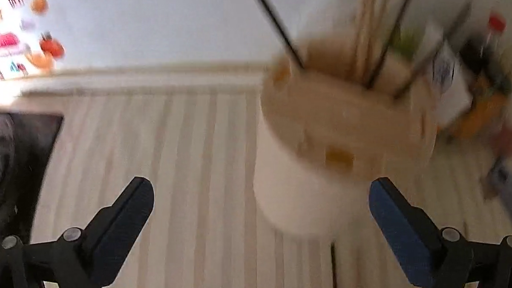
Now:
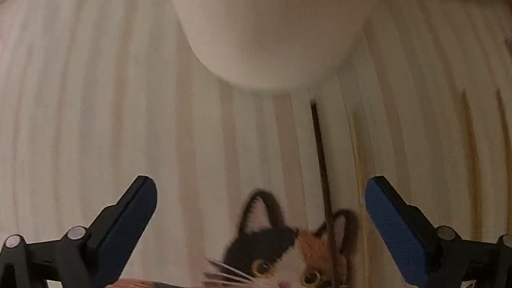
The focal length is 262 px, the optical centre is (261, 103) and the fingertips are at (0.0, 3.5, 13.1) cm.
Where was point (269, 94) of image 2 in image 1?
[306, 240]
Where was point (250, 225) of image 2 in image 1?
out of view
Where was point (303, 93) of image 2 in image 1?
[327, 240]
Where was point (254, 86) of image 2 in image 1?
[298, 236]
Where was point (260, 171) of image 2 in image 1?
[296, 283]
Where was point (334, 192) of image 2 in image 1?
out of view
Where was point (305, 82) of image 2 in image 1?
[329, 234]
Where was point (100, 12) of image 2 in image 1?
[181, 154]
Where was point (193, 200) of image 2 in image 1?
out of view
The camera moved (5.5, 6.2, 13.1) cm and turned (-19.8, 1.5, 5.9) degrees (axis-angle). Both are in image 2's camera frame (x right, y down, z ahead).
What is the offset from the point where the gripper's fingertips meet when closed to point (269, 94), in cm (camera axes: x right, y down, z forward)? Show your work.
Match in image 1: (306, 240)
Lens distortion: too large to triangulate
Estimated depth ~ 21.2 cm
Right of the camera = (x - centre x) * depth / focal length = (269 - 261) * 21.2 / 262 = 0.6 cm
Down from the camera = (y - centre y) * depth / focal length = (94 - 103) * 21.2 / 262 = -0.7 cm
From the fingertips = (right, down, depth) - fingertips = (0.6, -0.7, 21.2) - (0.0, 3.5, 13.1) = (0.6, -4.2, 8.1) cm
Between the fingers? no
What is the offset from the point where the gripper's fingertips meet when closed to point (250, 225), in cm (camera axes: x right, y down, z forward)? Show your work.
Match in image 1: out of view, so can't triangulate
Estimated depth ~ 18.0 cm
Right of the camera ~ -0.8 cm
Down from the camera ~ 9.1 cm
From the fingertips = (right, down, depth) - fingertips = (-0.8, 9.1, 18.0) - (0.0, 3.5, 13.1) = (-0.8, 5.6, 4.9) cm
Between the fingers? no
